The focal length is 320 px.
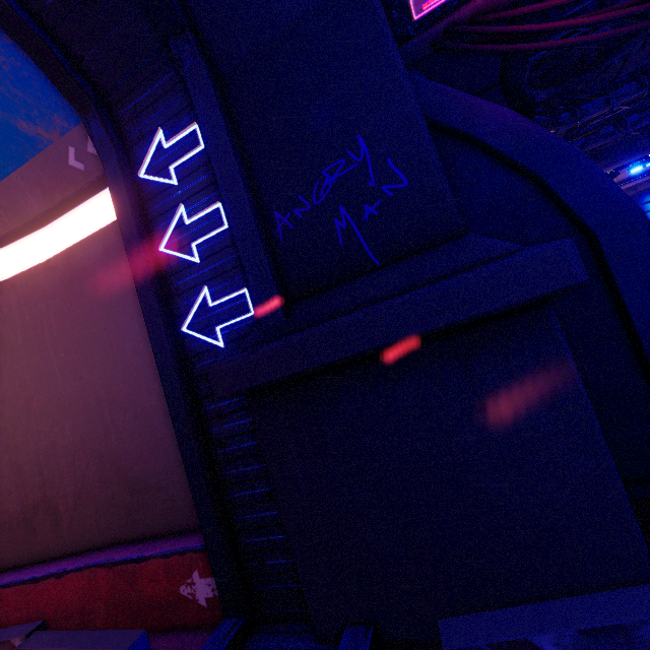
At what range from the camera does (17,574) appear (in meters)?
6.89

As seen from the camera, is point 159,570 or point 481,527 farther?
point 159,570

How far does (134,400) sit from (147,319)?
2.15 meters

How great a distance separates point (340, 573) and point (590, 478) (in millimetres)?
3101

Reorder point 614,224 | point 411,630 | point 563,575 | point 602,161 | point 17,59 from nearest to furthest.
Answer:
point 563,575, point 411,630, point 614,224, point 17,59, point 602,161

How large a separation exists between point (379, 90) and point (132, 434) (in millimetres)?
7390

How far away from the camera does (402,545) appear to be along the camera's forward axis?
390 cm

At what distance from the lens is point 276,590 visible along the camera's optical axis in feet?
16.1

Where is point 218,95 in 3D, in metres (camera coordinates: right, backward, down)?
(-1.62, -4.97, -3.50)

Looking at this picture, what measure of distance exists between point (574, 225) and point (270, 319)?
5457mm

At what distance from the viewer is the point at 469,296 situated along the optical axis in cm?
333

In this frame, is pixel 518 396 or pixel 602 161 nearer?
pixel 518 396

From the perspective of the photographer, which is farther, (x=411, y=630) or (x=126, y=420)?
(x=126, y=420)

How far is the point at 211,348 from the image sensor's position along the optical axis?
527cm

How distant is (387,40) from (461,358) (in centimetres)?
422

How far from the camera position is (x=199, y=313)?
534cm

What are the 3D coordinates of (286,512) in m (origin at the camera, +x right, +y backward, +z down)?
(-0.52, -4.43, 2.56)

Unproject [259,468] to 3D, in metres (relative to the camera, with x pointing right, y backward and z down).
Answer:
(-1.00, -4.98, 2.20)

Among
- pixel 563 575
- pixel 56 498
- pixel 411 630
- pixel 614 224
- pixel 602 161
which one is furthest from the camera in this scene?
pixel 602 161

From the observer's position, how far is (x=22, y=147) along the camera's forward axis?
639 cm

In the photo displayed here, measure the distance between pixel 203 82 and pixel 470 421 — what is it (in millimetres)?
6032

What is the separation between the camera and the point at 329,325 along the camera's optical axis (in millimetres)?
3879

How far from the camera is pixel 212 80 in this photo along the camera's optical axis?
4.95 meters
